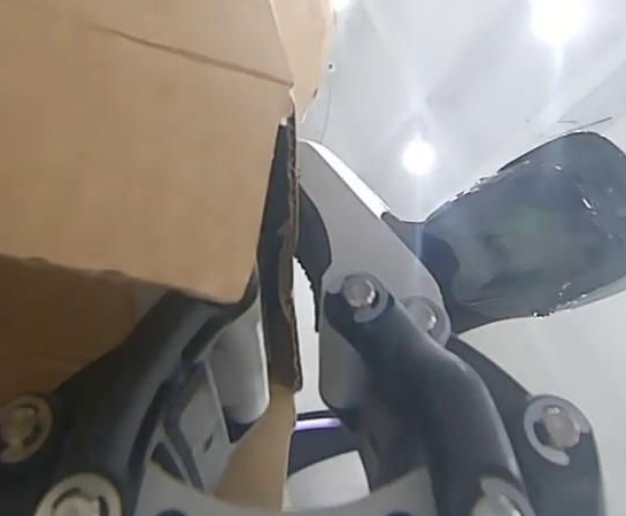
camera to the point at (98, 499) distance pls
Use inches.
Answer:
Approximately 2.7 in.
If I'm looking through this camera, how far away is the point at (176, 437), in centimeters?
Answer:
Approximately 8.5 cm.
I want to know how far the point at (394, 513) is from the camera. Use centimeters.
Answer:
Approximately 6.8 cm.
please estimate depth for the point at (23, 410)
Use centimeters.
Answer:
Approximately 7.9 cm.
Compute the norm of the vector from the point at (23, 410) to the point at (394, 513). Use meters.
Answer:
Approximately 0.051 m.
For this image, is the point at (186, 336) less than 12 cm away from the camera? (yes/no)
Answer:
Yes.
